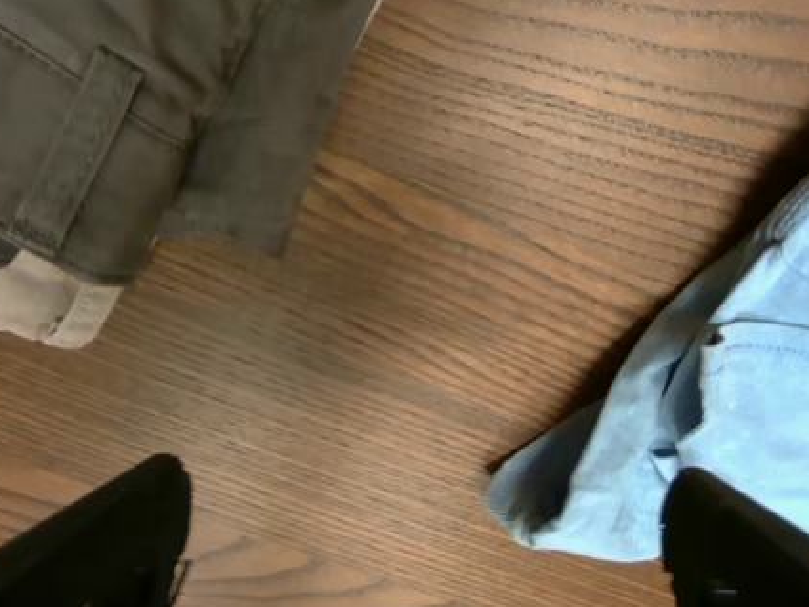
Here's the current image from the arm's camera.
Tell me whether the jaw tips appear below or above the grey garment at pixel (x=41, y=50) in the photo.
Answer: below
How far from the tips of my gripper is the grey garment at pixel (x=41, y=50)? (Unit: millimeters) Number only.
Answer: 120
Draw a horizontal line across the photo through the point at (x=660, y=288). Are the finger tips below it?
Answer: yes
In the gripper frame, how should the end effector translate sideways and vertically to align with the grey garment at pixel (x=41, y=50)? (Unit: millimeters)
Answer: 82 to the left, 57 up
